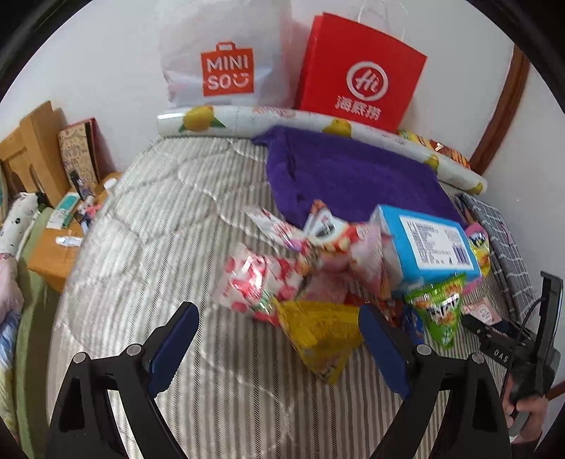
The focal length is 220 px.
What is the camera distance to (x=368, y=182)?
337 millimetres

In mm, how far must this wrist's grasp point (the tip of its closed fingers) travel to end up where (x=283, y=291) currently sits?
51

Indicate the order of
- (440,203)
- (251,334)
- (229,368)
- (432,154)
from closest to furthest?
(229,368), (251,334), (440,203), (432,154)

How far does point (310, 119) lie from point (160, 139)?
28.1 centimetres

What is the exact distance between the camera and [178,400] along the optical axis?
126 mm

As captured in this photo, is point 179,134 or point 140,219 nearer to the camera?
point 140,219

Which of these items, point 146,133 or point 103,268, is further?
point 146,133

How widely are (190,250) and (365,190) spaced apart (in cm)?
26.9

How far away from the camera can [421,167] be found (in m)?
0.373

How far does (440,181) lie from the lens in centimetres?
43.8

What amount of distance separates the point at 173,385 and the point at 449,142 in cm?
87.2

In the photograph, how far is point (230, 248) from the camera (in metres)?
0.221

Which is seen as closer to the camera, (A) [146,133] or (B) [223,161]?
(B) [223,161]

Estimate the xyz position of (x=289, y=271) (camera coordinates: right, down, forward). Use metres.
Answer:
(0.009, 0.023, 0.191)

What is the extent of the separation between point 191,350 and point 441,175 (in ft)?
1.972

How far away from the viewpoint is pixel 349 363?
0.544 ft

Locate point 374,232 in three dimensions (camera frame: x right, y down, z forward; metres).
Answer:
(0.076, -0.010, 0.162)

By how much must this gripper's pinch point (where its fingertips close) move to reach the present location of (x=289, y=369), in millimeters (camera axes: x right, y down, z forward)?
(9, 67, 28)

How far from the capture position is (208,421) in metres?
0.121

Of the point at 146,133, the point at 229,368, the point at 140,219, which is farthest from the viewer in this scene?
the point at 146,133

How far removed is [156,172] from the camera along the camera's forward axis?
0.908ft

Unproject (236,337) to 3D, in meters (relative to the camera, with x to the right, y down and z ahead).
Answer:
(-0.035, 0.077, 0.168)

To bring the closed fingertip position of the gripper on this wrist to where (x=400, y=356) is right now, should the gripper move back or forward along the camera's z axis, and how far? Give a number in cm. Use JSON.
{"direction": "back", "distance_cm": 6.6}

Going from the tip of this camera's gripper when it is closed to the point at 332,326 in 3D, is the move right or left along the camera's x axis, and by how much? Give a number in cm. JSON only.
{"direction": "right", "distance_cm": 3.2}

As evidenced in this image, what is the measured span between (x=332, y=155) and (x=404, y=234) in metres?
0.227

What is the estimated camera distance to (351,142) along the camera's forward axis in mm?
355

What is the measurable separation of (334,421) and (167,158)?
40.6 centimetres
